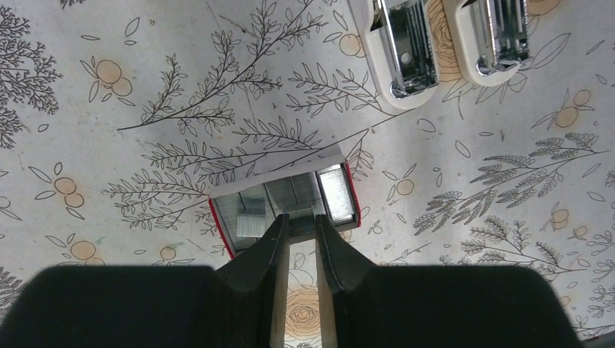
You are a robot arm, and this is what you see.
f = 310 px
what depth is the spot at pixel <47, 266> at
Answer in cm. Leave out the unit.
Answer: 16.5
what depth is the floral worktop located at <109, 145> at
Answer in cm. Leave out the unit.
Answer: 14.5
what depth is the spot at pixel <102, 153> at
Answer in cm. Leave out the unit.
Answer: 14.6
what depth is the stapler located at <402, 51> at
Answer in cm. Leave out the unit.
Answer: 12.6
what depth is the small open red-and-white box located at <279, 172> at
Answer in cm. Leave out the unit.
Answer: 15.3
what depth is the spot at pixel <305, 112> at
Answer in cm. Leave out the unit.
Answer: 14.7
